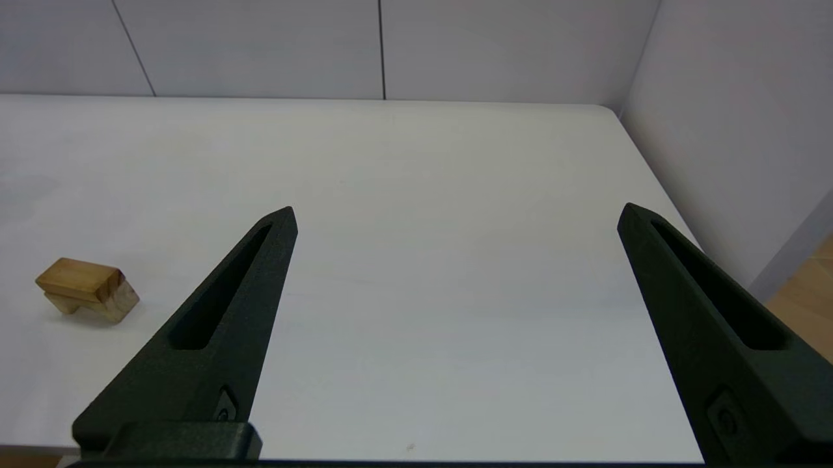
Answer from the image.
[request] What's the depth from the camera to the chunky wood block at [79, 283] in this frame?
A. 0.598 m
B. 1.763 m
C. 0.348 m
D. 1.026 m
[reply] C
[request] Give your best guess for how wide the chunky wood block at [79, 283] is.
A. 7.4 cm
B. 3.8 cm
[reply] B
